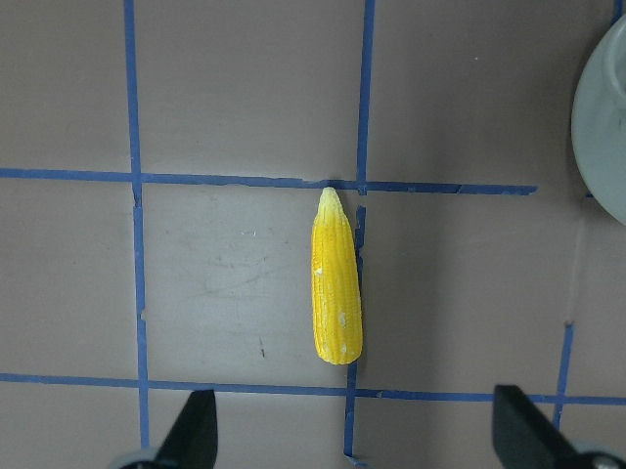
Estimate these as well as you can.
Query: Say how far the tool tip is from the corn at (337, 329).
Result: 29.7 cm
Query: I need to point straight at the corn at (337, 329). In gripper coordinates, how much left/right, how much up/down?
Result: right 1.0 cm and down 6.8 cm
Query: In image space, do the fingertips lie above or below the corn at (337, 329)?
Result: below
